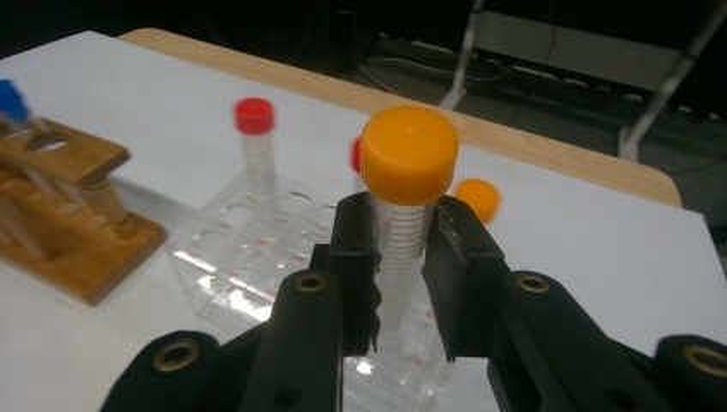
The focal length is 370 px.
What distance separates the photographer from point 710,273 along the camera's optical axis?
0.295 metres

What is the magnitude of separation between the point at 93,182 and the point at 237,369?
20.5cm

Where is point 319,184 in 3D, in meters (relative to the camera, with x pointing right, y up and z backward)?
(-0.039, 0.019, -0.341)

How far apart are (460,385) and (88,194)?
25.7 centimetres

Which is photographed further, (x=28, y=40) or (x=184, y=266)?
(x=28, y=40)

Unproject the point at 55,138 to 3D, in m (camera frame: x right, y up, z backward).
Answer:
(-0.193, 0.042, -0.232)

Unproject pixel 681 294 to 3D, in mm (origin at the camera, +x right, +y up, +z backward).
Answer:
(240, -67, -279)

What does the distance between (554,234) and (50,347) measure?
14.45 inches

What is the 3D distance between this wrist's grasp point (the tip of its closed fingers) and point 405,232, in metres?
0.030

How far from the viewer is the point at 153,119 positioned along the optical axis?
400 mm

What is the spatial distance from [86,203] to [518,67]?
6.950 ft

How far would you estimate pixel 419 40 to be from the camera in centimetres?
211.5

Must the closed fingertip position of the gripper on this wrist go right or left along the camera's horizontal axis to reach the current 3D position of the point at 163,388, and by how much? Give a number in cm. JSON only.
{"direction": "left", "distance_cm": 3.6}

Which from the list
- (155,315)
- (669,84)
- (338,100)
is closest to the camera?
(155,315)

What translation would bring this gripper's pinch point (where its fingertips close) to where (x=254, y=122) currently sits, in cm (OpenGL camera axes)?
(-6.4, 4.8, -7.6)

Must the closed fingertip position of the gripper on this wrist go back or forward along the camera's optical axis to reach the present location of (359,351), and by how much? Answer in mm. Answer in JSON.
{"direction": "back", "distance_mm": 31}

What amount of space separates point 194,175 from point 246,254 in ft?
0.588

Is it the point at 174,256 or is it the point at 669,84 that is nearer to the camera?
the point at 174,256

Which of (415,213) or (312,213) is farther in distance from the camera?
(312,213)

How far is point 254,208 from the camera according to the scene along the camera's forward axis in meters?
0.218

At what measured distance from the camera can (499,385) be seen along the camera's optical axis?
0.072 m

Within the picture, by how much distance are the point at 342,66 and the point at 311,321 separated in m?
1.783

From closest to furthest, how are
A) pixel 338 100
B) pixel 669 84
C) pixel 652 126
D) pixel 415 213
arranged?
1. pixel 415 213
2. pixel 338 100
3. pixel 669 84
4. pixel 652 126

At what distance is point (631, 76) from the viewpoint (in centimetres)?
142.2

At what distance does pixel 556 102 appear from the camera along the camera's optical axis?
179.3 centimetres

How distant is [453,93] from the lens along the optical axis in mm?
1699

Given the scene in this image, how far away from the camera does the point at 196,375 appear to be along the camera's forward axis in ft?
0.173
